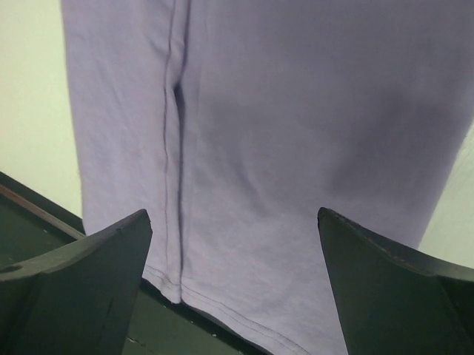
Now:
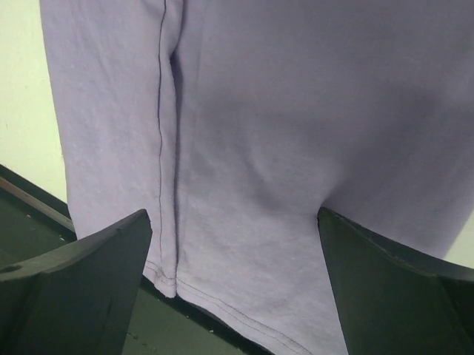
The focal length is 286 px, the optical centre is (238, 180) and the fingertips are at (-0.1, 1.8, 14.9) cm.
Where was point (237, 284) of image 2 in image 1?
[236, 288]
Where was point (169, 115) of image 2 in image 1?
[174, 137]
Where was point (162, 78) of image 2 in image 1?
[167, 106]
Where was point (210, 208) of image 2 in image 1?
[211, 218]
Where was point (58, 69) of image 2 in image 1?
[78, 100]
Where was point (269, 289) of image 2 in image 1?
[266, 291]
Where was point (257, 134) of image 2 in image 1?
[250, 150]
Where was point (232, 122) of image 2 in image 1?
[228, 141]
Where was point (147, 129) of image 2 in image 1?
[154, 149]
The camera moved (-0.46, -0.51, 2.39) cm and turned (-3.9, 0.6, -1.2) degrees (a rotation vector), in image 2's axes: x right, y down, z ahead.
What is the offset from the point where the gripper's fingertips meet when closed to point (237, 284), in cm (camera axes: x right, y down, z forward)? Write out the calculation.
Same point in image 1: (236, 288)
Lens distortion: small
With the camera's turn undone = (236, 288) rotated by (3.9, -0.6, 1.2) degrees = (231, 266)
Shift in y = 266 - 284 = -18 px
Pixels from centre = 266 - 180 = 86 px
Depth = (focal length × move down - pixels from centre × move ahead) / shift = (286 × (-0.51) - 86 × 2.39) / (-18) = (-145.86 - 205.54) / (-18) = -351.4 / (-18) = 19.5 cm
Right of the camera = (x - centre x) × depth / focal length = (237 - 238) × 19.5 / 286 = -0.1 cm
Down from the camera = (y - centre y) × depth / focal length = (284 - 180) × 19.5 / 286 = 7.1 cm
Offset = (right, down, depth) - fingertips = (-0.1, 7.1, 19.5) - (-0.1, 1.8, 14.9) = (0.0, 5.3, 4.6) cm
Is that point where the fingertips would close? no
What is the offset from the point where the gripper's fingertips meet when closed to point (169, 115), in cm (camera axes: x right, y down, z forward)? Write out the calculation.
Same point in image 1: (174, 137)
Lens distortion: small
With the camera's turn undone = (174, 137) rotated by (3.9, -0.6, 1.2) degrees = (171, 115)
Shift in x = 171 - 169 = 2 px, too small to triangulate
Depth ≈ 16.4 cm
Right of the camera = (x - centre x) × depth / focal length = (169 - 238) × 16.4 / 286 = -4.0 cm
Down from the camera = (y - centre y) × depth / focal length = (115 - 180) × 16.4 / 286 = -3.7 cm
Offset = (right, down, depth) - fingertips = (-4.0, -3.7, 16.4) - (-0.1, 1.8, 14.9) = (-3.9, -5.5, 1.5) cm
Is that point where the fingertips would close? no
